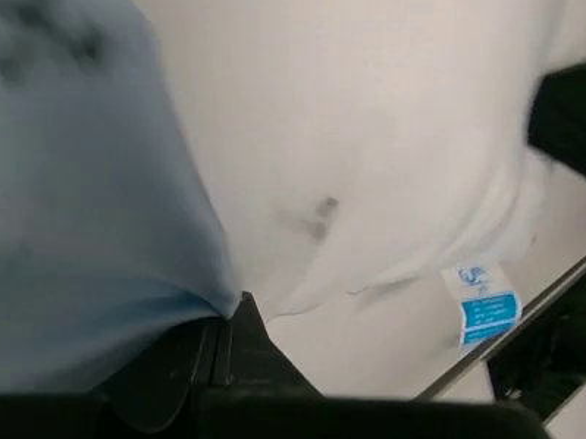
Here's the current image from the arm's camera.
### Report the depth value at the spot at (542, 232). No need to be exact.
Roughly 533 mm from the viewpoint.

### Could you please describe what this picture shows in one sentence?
A blurry close-up shows white cloth with a dark smudge and a small label sticking out from it, lying on a pale surface, with bluish-grey material at the left and dark gripper parts along the bottom.

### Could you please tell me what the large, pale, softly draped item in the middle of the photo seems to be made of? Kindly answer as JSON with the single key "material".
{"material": "fabric"}

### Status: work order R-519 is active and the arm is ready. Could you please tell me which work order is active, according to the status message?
Work order R-519

### How far into the scene is the spot at (527, 144), counting from the camera? No need to be exact.
I'd say 315 mm.

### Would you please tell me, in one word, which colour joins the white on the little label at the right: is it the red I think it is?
Blue

